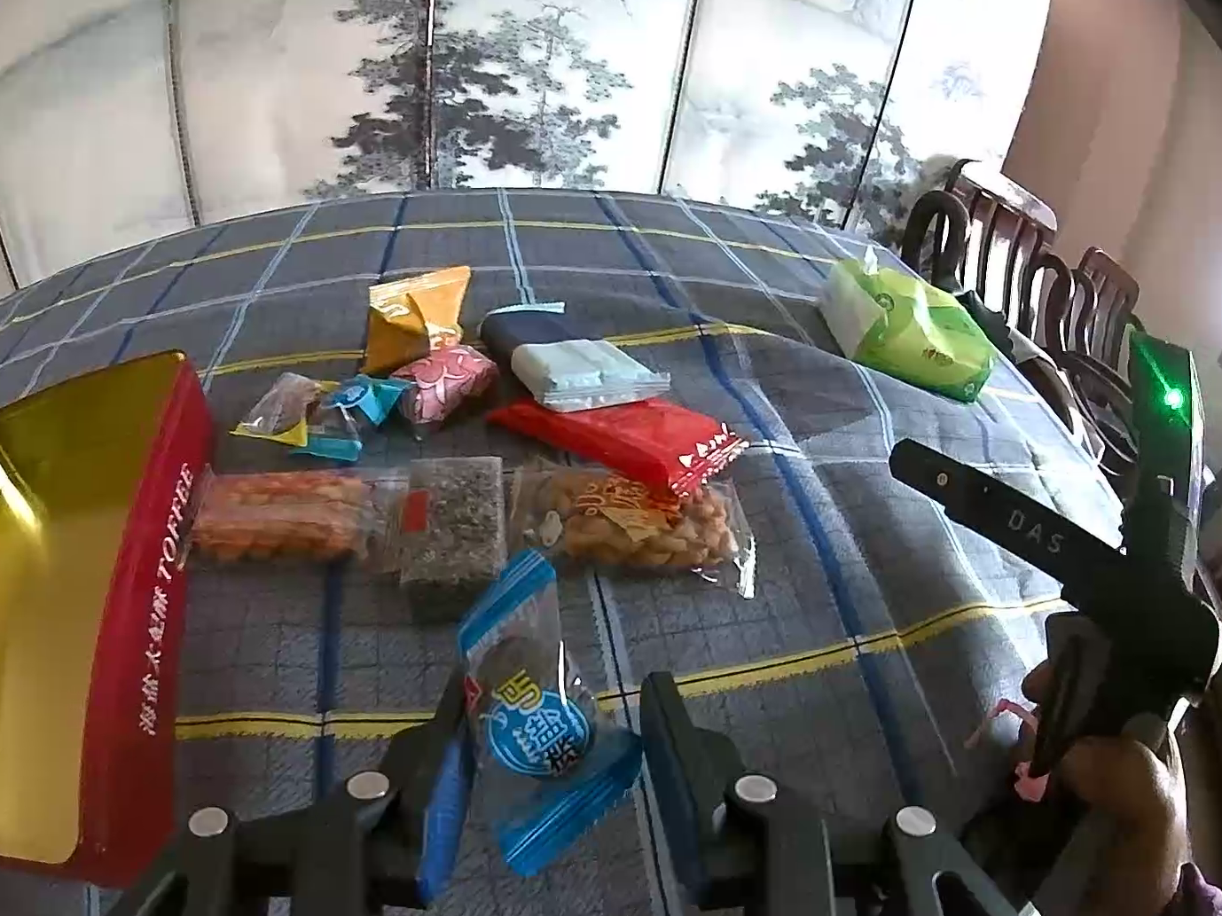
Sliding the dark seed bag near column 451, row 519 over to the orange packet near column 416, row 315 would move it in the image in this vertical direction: up.
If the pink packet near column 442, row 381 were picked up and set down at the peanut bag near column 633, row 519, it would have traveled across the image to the right.
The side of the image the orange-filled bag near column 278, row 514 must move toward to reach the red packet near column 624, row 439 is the right.
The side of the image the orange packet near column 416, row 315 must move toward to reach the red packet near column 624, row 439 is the right.
